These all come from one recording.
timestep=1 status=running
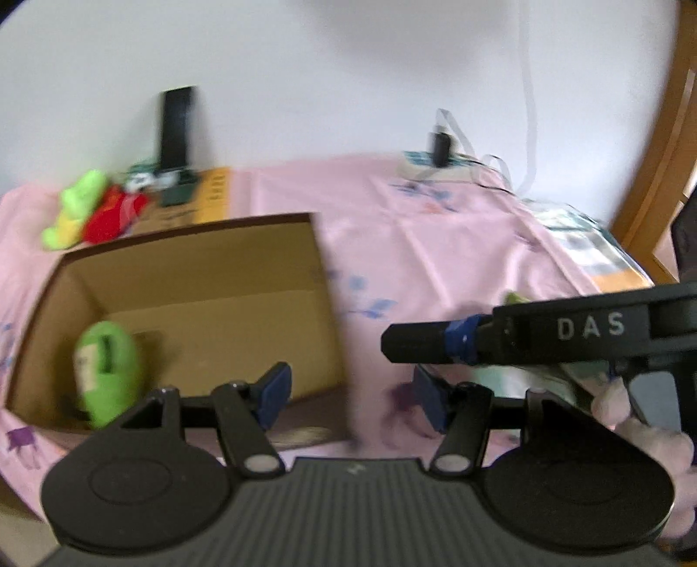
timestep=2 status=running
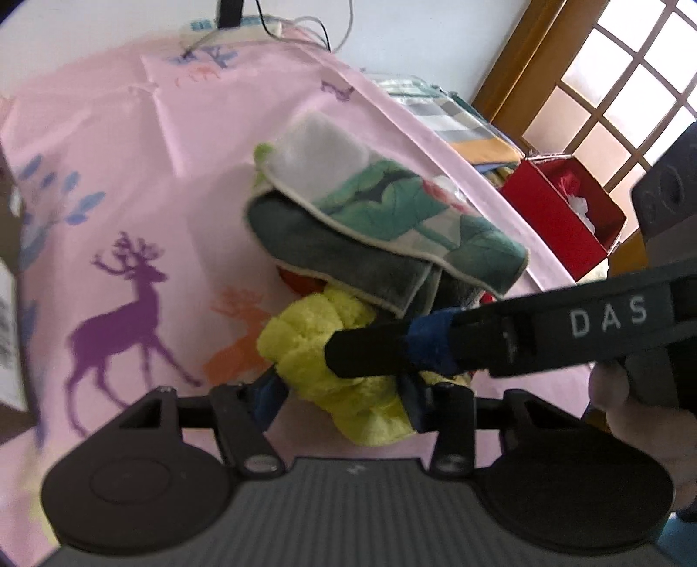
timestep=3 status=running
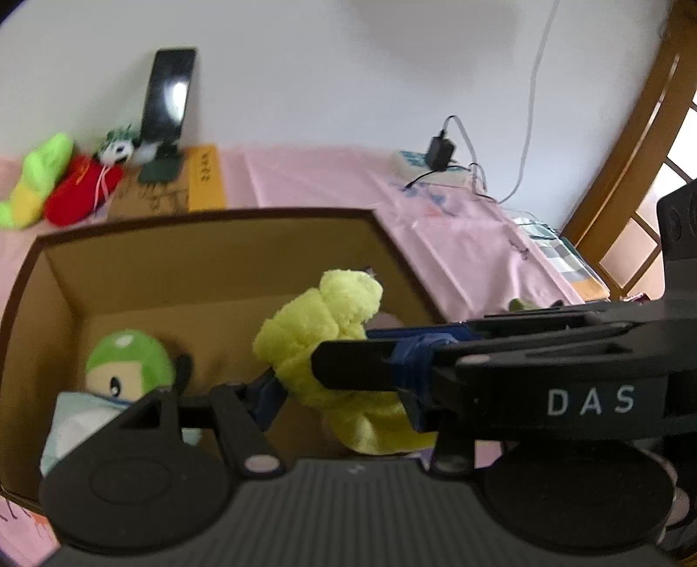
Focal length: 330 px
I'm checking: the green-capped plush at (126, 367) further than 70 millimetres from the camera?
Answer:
Yes
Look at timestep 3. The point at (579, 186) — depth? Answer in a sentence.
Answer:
The range from the camera to the point at (579, 186) is 1156 millimetres.
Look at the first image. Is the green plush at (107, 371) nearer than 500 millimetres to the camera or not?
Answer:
Yes
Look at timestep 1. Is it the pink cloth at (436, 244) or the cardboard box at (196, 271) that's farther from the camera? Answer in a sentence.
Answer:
Of the pink cloth at (436, 244) and the cardboard box at (196, 271), the one with the larger depth is the pink cloth.
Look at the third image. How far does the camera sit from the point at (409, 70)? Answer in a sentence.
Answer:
From where the picture was taken, the point at (409, 70) is about 552 millimetres away.
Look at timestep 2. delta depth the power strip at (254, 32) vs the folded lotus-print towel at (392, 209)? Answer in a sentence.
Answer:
From the viewpoint, the power strip at (254, 32) is farther than the folded lotus-print towel at (392, 209) by approximately 217 millimetres.
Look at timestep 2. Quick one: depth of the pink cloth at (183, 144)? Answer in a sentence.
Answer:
The pink cloth at (183, 144) appears at a camera distance of 235 millimetres.
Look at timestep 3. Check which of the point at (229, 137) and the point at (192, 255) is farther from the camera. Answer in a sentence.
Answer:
Of the point at (229, 137) and the point at (192, 255), the more distant from the viewpoint is the point at (229, 137).
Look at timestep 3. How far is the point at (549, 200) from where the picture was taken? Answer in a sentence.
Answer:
The camera is separated from the point at (549, 200) by 1139 millimetres.
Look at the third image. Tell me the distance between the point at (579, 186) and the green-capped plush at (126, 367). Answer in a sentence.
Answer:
A string stretched from the point at (579, 186) to the green-capped plush at (126, 367) would measure 1589 millimetres.
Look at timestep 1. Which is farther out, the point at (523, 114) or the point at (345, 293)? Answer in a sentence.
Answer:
Between the point at (523, 114) and the point at (345, 293), the object deeper in the scene is the point at (523, 114).
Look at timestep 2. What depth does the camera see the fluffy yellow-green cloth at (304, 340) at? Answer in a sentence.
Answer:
The depth at the fluffy yellow-green cloth at (304, 340) is 134 millimetres.
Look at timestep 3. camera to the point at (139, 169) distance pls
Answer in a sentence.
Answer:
The point at (139, 169) sits 417 millimetres from the camera.
